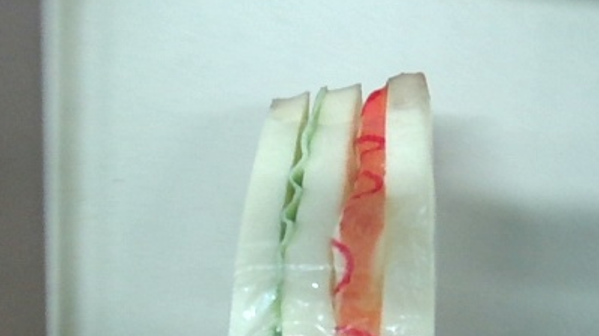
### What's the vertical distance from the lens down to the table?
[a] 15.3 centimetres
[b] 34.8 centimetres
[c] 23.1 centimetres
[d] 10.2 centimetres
c

